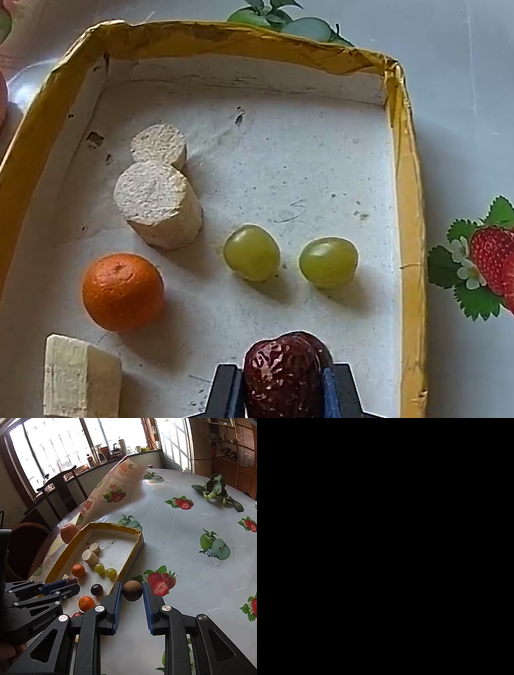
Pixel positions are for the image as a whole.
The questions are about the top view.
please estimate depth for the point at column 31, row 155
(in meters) That's 0.220m.
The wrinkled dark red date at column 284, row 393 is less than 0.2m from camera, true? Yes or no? Yes.
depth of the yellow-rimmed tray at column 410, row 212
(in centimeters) 21.1cm or so.
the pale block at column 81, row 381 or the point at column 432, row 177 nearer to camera Should be the pale block at column 81, row 381.
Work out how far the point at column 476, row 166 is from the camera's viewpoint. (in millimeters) Approximately 267mm.
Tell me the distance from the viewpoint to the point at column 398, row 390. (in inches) The depth is 7.7in.
